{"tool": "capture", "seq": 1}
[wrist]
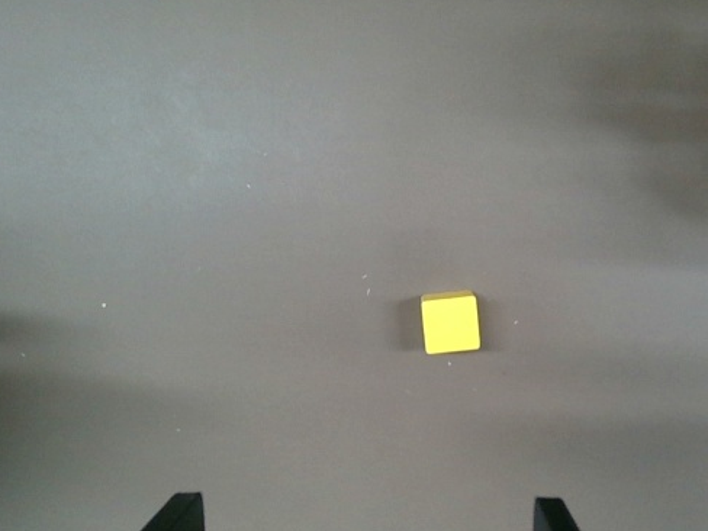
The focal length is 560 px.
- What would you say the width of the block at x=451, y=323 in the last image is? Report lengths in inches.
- 2.0 in.
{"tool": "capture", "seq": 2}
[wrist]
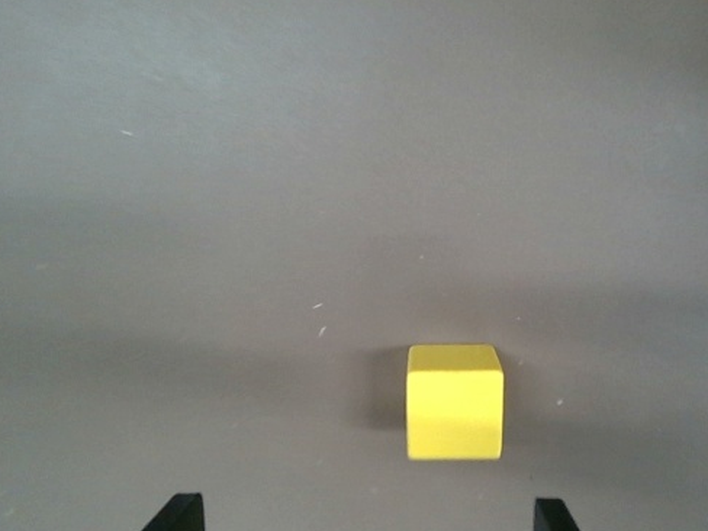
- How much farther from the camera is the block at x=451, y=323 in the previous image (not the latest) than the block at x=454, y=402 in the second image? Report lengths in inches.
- 8.6 in.
